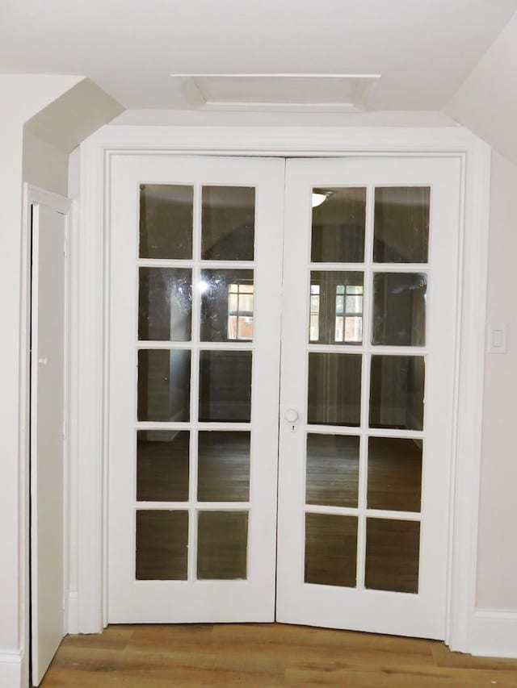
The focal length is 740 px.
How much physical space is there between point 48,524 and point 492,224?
7.13 ft

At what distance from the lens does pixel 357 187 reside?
3.22 meters

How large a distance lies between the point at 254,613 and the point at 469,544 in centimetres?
101

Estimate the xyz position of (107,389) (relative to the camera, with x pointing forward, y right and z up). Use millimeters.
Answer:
(3268, -667, -199)

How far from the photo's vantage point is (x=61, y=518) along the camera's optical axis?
3.16m

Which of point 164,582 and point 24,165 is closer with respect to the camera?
point 24,165

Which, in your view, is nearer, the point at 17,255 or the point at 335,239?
the point at 17,255

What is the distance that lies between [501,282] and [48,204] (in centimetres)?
185

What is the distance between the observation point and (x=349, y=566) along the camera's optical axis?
334 cm

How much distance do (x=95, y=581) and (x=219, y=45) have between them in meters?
2.27

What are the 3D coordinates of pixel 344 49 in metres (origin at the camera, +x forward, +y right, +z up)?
(2.30, 0.27, 0.91)

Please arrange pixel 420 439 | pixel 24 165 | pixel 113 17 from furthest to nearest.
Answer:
1. pixel 420 439
2. pixel 24 165
3. pixel 113 17

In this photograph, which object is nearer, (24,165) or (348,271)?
(24,165)

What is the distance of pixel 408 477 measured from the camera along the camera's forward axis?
3.25 metres

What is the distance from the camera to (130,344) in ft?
10.7

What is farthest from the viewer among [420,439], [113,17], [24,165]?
[420,439]

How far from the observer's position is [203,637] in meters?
3.24

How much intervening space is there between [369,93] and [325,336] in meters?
1.05

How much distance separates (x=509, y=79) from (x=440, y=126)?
29.7 inches

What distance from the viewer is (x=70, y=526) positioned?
323 cm

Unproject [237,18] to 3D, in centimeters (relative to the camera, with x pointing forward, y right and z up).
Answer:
(205, -6, 90)

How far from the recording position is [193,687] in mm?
2857

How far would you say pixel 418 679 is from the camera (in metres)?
2.94
